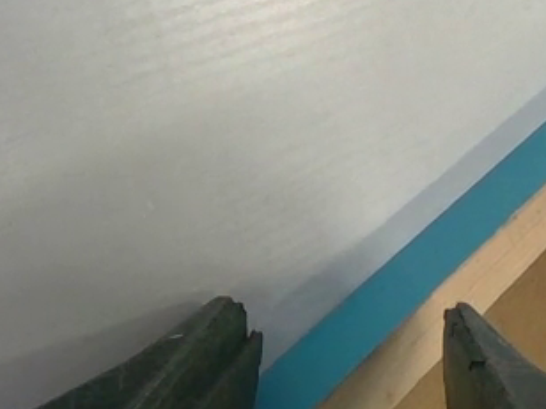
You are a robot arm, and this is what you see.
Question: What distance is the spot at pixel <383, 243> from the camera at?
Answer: Roughly 0.176 meters from the viewpoint.

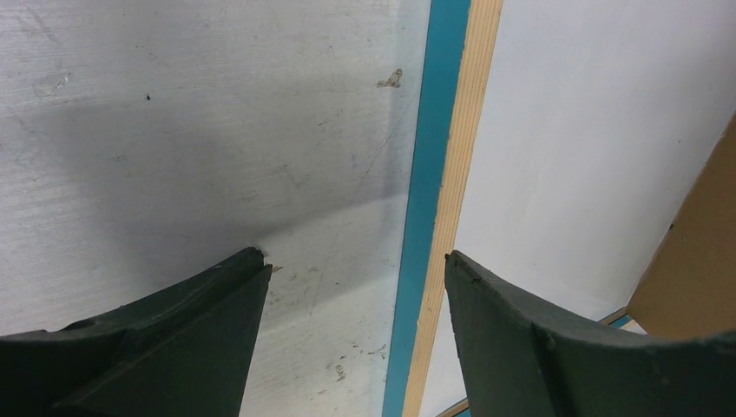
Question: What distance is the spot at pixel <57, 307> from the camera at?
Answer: Roughly 0.122 meters from the viewpoint.

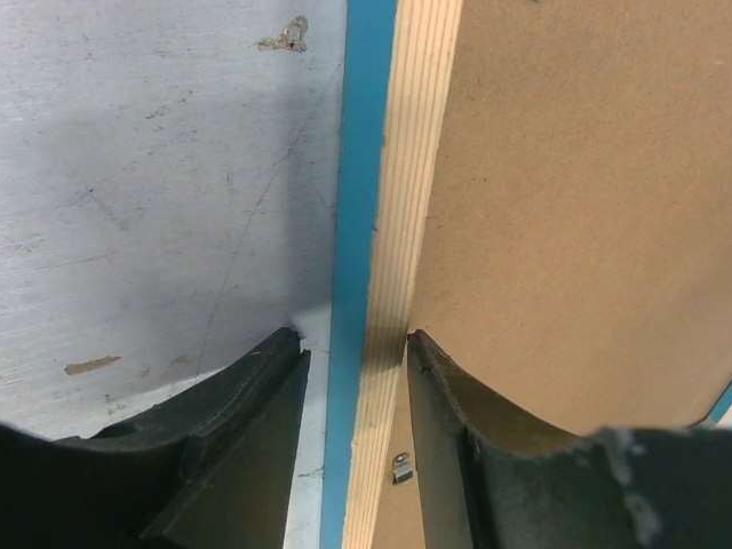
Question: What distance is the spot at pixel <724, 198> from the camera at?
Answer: Roughly 0.205 meters from the viewpoint.

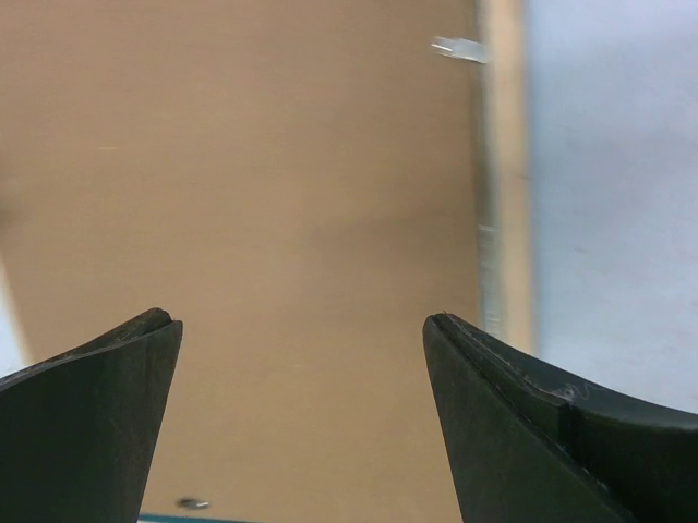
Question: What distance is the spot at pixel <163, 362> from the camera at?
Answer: Roughly 0.133 meters from the viewpoint.

